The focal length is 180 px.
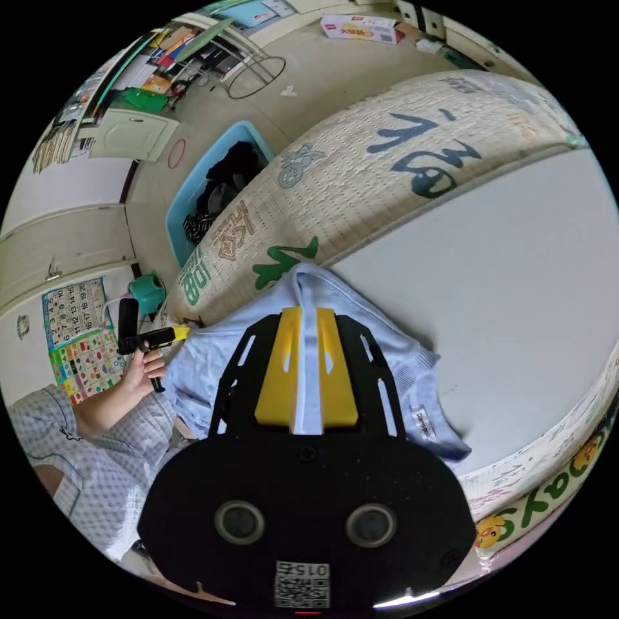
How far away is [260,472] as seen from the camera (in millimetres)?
39

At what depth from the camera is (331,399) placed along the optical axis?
0.07 m

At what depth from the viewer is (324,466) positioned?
0.04 metres

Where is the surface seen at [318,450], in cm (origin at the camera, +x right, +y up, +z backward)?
(0.2, -4.1, -4.6)

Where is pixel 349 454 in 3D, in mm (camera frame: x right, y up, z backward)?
(12, -42, -44)

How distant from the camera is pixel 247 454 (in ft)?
0.14

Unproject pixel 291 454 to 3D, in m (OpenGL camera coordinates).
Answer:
(-0.006, -0.041, -0.045)

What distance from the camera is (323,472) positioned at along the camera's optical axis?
40 millimetres

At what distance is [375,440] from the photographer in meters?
0.05

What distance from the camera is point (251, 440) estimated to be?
0.05 metres

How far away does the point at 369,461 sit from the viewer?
42mm

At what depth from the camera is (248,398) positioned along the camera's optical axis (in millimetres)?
66
